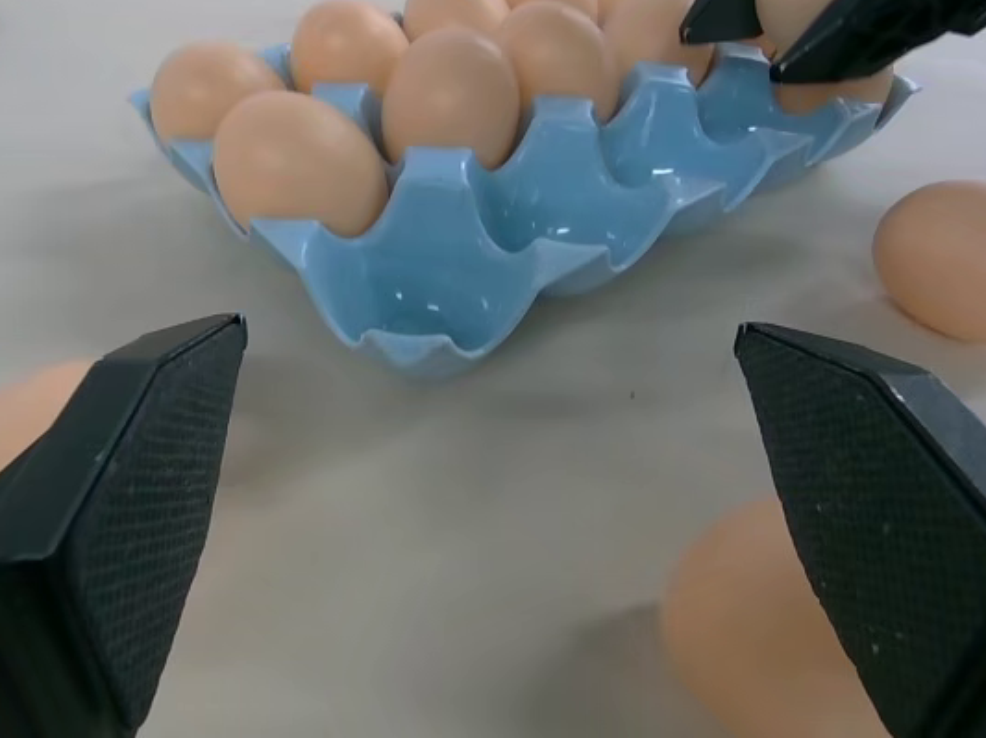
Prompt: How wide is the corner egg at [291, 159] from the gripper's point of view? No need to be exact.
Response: 41 mm.

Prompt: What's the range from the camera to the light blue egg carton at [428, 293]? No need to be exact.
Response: 177 mm.

